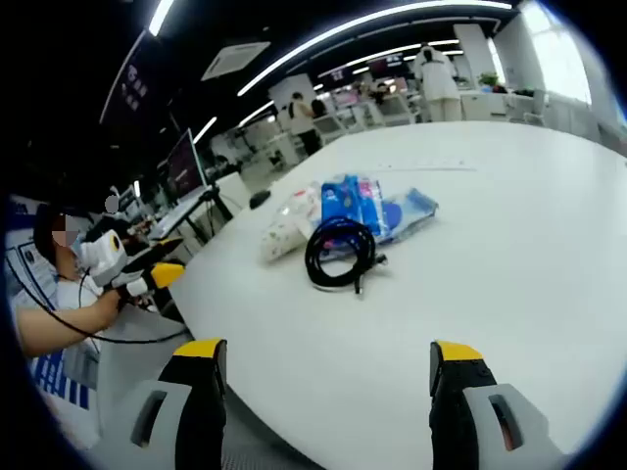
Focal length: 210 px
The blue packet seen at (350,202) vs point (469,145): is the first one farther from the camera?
no
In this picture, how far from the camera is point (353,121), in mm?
Roughly 3199 mm from the viewpoint.
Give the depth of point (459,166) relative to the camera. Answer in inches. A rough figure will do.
Point (459,166) sits about 16 in away.
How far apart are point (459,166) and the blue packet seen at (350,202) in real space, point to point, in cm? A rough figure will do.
Looks like 31 cm.
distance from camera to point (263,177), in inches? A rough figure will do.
173 in or so.
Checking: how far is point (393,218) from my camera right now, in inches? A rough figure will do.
Estimated at 13 in.
